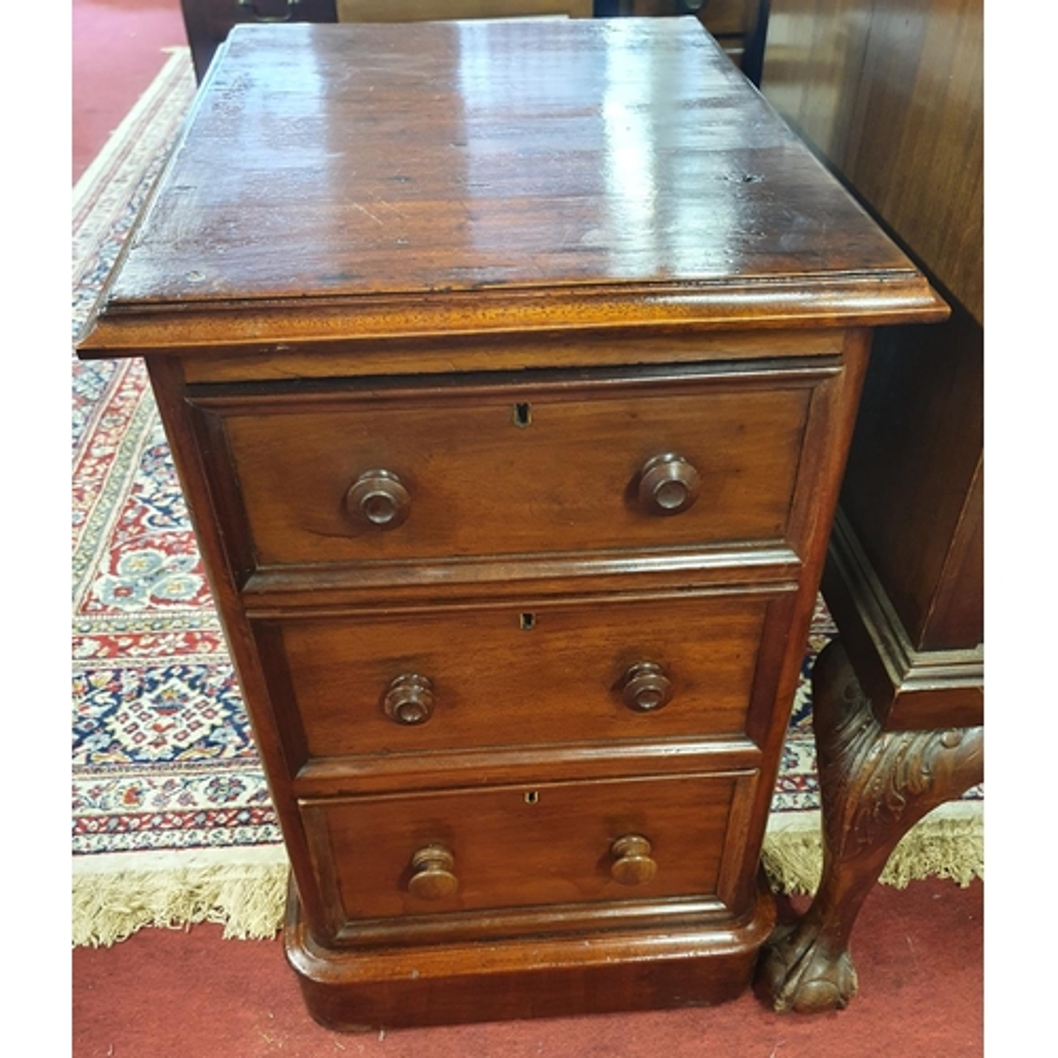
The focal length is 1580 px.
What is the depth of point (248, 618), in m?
1.108
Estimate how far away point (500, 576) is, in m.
1.100
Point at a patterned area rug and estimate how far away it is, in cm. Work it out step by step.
Pixel: (180, 671)
Edge pixels: (73, 513), (968, 881)
Span in the image = √((968 - 73)² + (881 - 513)²) = 968 px
Actual span ≈ 105.5 cm
Depth = focal length · actual span / span in the image = 1580 · 105.5 / 968 = 172.2 cm
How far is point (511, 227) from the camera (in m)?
1.048
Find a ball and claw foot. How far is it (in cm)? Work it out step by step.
Pixel: (860, 826)
Edge pixels: (800, 1012), (889, 733)
Span in the image = √((889 - 800)² + (1012 - 733)²) = 293 px
Actual span ≈ 23.7 cm
Depth = focal length · actual span / span in the image = 1580 · 23.7 / 293 = 127.8 cm
